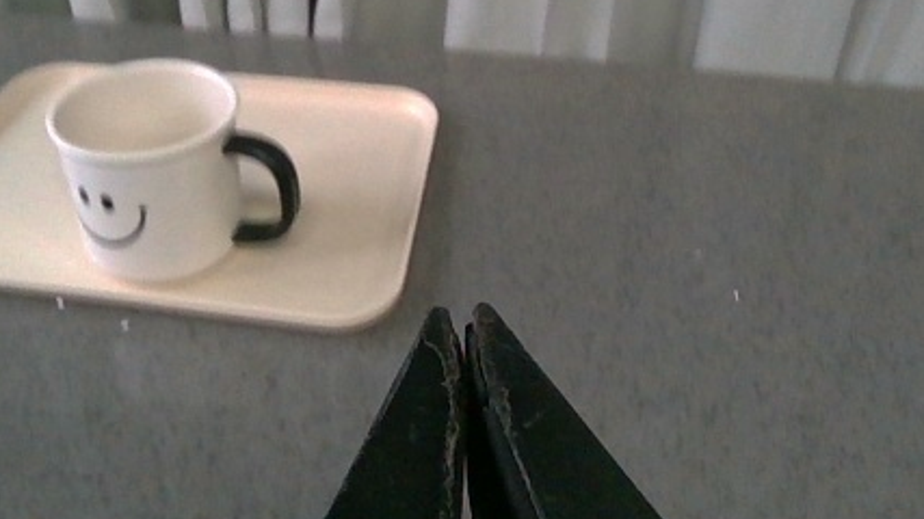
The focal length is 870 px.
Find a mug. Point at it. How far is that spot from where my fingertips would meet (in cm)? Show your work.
Where the fingertips would meet: at (460, 331), depth ≈ 10.0 cm
Mug: at (182, 104), depth ≈ 47.4 cm
Ahead = object depth - fingertip depth = 47.4 - 10.0 = 37.4 cm
Right of the fingertips ≈ -12.3 cm
Down from the fingertips ≈ -4.1 cm
Total distance = √(ahead² + right² + down²) = √(37.4² + (-12.3)² + (-4.1)²) = 39.6 cm
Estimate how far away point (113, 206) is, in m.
0.415
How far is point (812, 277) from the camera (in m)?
0.459
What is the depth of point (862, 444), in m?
0.369
